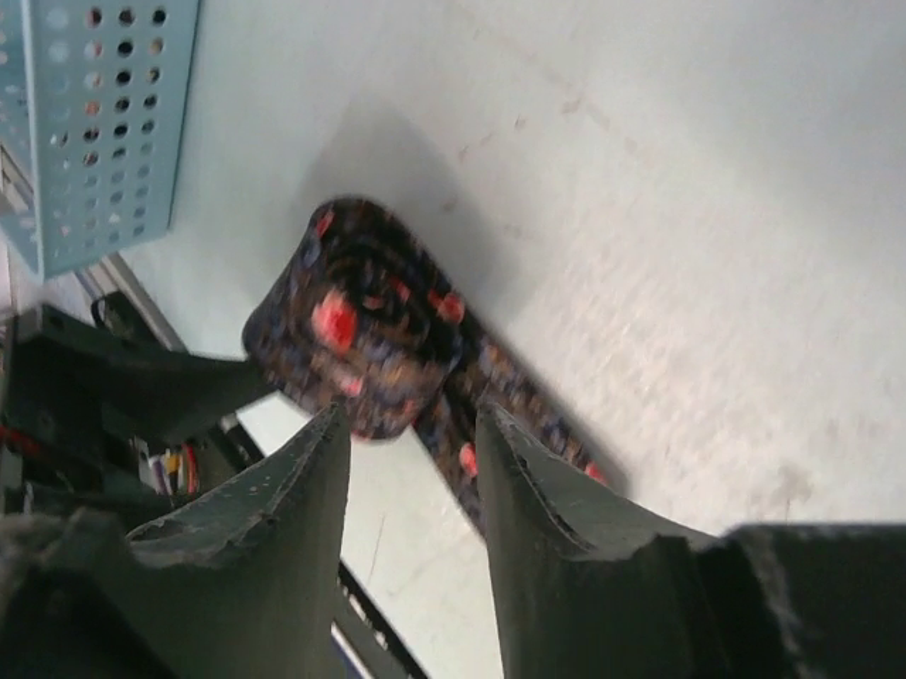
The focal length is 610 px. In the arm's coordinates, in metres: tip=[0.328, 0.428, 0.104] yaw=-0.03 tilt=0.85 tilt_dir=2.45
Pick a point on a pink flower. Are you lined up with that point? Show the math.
Pink flower: at (334, 317)
Going straight down, the gripper lands at: (593, 311)
Error right in the image ~ -0.072 m
Error up in the image ~ -0.004 m
Image right, in the arm's axes = (cos(yaw), sin(yaw)) = (cos(-0.03), sin(-0.03)) = (1.000, -0.030)
Image up, in the arm's axes = (-sin(yaw), cos(yaw)) = (0.030, 1.000)
Move = error right * image right + error up * image up = -0.072 * (1.000, -0.030) + (-0.004) * (0.030, 1.000) = (-0.072, -0.002) m
Target = tip + move = (0.328, 0.428) + (-0.072, -0.002) = (0.256, 0.426) m
Distance to move = sqrt((-0.072)**2 + (-0.002)**2) = 0.072 m
Lined up (within 0.02 m)? 0.072 >= 0.02, so no
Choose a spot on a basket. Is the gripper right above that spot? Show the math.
Basket: at (55, 77)
Going straight down, the gripper lands at: (593, 311)
Error right in the image ~ -0.226 m
Error up in the image ~ 0.079 m
Image right, in the arm's axes = (cos(yaw), sin(yaw)) = (cos(-0.03), sin(-0.03)) = (1.000, -0.030)
Image up, in the arm's axes = (-sin(yaw), cos(yaw)) = (0.030, 1.000)
Move = error right * image right + error up * image up = -0.226 * (1.000, -0.030) + 0.079 * (0.030, 1.000) = (-0.224, 0.086) m
Target = tip + move = (0.328, 0.428) + (-0.224, 0.086) = (0.104, 0.514) m
Distance to move = sqrt((-0.224)**2 + 0.086**2) = 0.240 m
Lined up (within 0.02 m)? 0.240 >= 0.02, so no
